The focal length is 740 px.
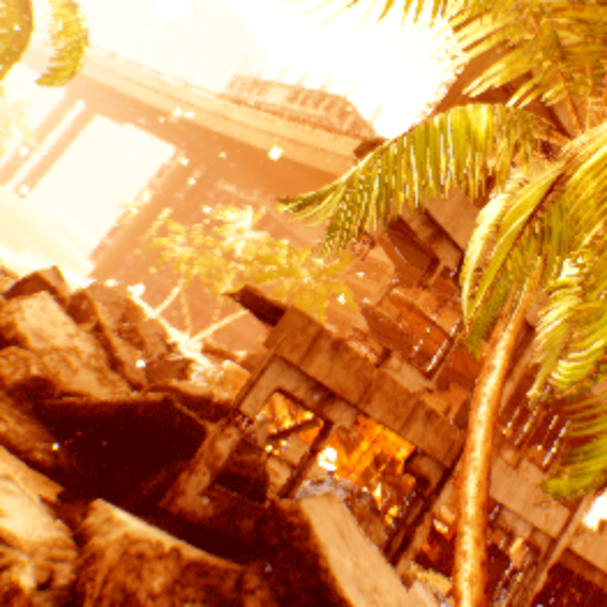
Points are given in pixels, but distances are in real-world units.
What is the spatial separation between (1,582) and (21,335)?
694 centimetres

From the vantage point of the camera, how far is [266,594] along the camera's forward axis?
9.67 m

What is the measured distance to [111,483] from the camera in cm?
1290

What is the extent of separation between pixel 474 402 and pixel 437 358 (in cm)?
630

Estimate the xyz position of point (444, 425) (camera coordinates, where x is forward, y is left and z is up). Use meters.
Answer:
(13.01, -2.56, -2.08)

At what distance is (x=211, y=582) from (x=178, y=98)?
2609 inches

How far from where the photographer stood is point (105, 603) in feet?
28.3

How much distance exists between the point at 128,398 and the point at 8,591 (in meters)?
4.14

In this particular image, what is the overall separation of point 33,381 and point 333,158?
4242cm

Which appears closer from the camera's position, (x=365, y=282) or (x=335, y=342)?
(x=335, y=342)

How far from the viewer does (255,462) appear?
39.8ft

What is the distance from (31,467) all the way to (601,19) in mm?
10472

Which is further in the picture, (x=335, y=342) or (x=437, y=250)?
(x=437, y=250)

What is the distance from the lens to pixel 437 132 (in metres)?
5.42

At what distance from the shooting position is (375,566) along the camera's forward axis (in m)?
10.6

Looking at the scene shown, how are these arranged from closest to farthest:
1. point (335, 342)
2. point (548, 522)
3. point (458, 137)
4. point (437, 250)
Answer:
point (458, 137) < point (335, 342) < point (437, 250) < point (548, 522)

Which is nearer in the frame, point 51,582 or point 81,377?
point 51,582

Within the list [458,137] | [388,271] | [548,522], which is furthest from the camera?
[388,271]

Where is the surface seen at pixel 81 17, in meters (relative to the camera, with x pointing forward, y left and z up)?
(21.95, 6.18, 8.38)

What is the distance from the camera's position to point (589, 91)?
242 inches

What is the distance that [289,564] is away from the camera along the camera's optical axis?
388 inches

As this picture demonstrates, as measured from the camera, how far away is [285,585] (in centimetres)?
969

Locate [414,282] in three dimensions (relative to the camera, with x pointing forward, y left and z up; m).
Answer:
(31.73, -5.00, 1.02)
